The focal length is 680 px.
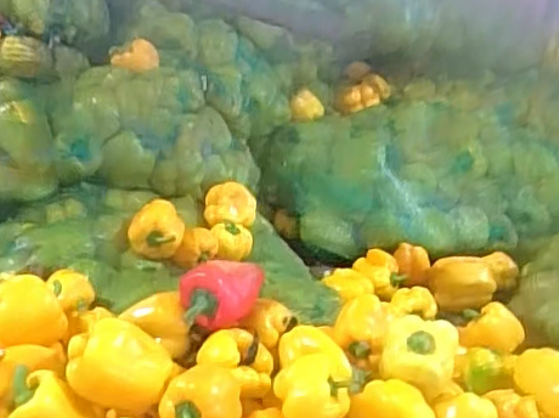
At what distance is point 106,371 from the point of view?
0.684 meters

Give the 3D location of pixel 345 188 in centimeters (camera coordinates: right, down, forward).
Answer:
(12.9, -3.9, 132.9)

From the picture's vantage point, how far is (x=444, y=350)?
75.2 cm

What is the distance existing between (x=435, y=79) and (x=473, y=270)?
2.442 feet

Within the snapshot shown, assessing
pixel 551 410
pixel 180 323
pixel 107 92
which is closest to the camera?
pixel 180 323

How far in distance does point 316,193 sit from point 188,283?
0.581 metres

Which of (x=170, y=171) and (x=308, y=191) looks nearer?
(x=170, y=171)

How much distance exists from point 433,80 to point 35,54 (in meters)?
1.054

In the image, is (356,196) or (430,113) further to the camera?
(430,113)

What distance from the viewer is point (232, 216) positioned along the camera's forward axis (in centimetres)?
114.0

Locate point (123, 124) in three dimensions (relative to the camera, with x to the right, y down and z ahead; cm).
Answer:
(-26.4, -14.3, 113.8)

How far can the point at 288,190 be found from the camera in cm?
137.3

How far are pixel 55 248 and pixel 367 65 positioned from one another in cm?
102.0

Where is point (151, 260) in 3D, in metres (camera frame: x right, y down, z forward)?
(-0.199, 0.080, 1.039)

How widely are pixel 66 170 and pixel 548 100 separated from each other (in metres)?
1.191

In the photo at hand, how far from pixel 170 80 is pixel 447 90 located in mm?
906

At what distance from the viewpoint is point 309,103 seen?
1.570 m

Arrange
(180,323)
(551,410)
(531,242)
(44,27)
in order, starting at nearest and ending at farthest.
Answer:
(180,323) → (551,410) → (44,27) → (531,242)

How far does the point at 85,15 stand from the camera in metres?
1.367

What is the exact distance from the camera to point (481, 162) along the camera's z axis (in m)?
1.448

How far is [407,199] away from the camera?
1336mm

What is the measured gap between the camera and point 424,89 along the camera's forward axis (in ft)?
5.924

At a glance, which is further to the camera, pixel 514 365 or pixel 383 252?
pixel 383 252
